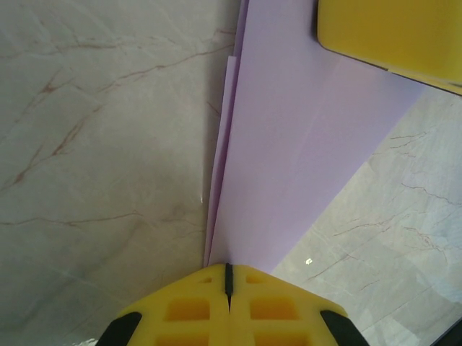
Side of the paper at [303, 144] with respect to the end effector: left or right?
right

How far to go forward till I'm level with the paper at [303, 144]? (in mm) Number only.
22

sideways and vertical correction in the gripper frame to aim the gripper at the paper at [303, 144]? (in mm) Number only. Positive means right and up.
25, 39

